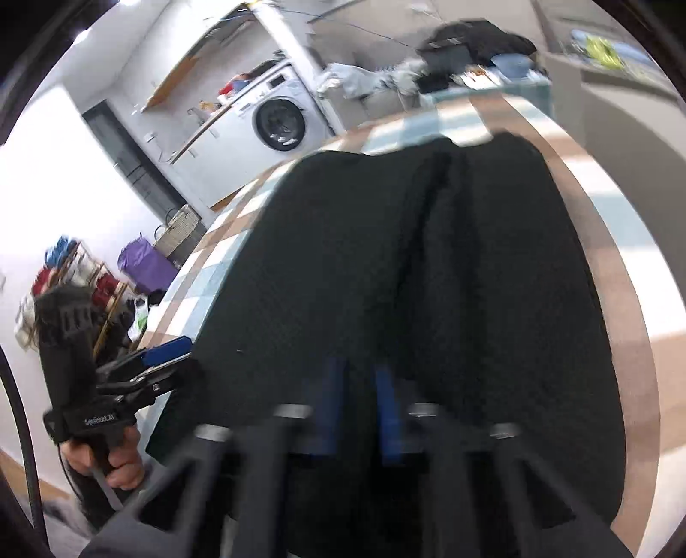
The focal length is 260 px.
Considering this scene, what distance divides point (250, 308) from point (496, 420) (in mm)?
199

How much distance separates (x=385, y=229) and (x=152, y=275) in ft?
6.536

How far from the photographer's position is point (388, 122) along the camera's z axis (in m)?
0.475

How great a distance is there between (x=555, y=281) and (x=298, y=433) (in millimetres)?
152

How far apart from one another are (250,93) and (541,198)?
2.619 m

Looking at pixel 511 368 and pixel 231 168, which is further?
pixel 231 168

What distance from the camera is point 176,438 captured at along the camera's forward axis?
16.9 cm

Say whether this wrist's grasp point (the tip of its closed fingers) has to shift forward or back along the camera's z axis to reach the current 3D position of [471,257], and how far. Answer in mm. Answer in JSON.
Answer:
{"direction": "forward", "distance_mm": 27}

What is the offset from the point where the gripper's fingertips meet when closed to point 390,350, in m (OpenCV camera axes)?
(0.019, -0.007, 0.011)

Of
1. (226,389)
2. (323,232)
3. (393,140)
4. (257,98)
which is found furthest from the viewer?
(257,98)

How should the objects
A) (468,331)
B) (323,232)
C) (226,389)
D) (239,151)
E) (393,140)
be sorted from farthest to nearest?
(239,151) → (393,140) → (323,232) → (226,389) → (468,331)

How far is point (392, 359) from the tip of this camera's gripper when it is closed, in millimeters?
21

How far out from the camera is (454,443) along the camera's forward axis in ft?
0.201

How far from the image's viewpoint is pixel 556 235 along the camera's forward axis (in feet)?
0.431

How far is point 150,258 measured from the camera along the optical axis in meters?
1.490

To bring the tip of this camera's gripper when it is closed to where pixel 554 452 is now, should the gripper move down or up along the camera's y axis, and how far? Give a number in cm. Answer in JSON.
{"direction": "down", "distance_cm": 3.1}

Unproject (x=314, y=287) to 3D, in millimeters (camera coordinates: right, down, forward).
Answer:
(-29, -7, 192)

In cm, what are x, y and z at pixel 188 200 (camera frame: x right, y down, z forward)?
(-215.4, -125.5, 274.7)

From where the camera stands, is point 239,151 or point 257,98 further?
point 239,151

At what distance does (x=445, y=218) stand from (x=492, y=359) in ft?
0.353

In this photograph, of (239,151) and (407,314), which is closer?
(407,314)

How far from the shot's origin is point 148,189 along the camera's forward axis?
2218mm

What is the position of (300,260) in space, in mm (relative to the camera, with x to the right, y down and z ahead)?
(-45, -31, 218)

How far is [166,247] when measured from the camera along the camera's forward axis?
1556 millimetres

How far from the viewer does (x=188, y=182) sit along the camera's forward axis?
271.6 cm

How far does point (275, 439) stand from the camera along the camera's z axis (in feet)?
0.207

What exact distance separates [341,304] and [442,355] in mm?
73
